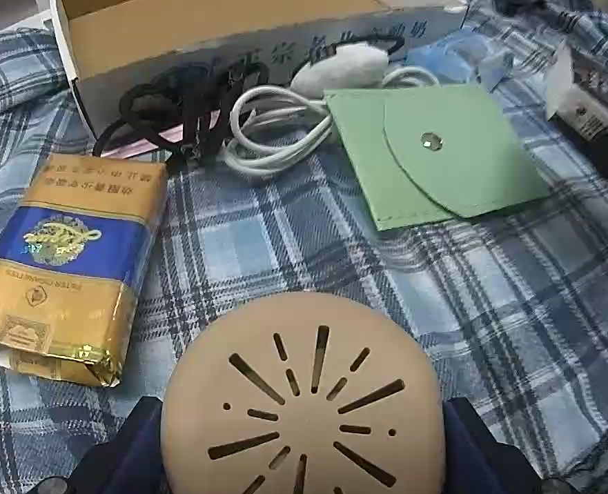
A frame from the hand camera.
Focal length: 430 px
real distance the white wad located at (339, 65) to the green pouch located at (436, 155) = 5.8 centimetres
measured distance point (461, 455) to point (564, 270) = 11.2 centimetres
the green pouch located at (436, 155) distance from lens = 17.2 centimetres
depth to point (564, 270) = 16.1 centimetres
